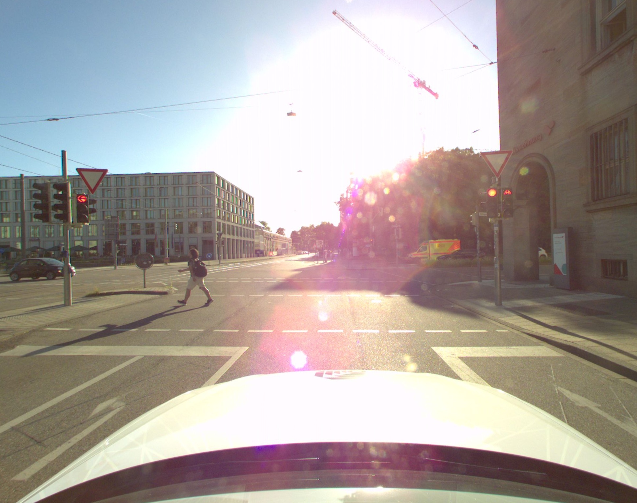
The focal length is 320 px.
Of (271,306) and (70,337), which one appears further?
(271,306)

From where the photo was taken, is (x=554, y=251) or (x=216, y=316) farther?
(x=554, y=251)

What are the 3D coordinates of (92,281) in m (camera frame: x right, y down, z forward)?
(-13.58, 1.77, 20.02)

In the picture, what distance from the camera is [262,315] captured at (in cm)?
779

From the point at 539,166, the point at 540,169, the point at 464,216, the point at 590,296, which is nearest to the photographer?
the point at 590,296

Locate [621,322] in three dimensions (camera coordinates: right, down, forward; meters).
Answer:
(5.64, 1.30, 5.57)

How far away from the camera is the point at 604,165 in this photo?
27.3ft

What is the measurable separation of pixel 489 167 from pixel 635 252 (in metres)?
4.15

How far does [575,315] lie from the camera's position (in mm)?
6409

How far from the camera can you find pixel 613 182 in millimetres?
8094

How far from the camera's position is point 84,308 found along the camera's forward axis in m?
9.15

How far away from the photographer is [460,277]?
56.1 feet

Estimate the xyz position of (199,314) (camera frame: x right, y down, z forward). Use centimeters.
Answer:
(-294, 155, 808)

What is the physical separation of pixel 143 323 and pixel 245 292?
5.29 meters

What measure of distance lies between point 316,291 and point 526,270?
9.03m

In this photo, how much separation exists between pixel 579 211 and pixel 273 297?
400 inches

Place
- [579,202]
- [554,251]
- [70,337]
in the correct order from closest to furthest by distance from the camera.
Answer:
[70,337] → [579,202] → [554,251]

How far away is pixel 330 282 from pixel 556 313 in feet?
33.0

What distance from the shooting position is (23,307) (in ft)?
33.3

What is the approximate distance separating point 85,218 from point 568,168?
14760 mm

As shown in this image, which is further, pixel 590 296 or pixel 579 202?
pixel 579 202

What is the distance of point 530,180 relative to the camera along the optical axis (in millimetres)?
12783

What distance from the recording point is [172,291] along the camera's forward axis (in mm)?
12321
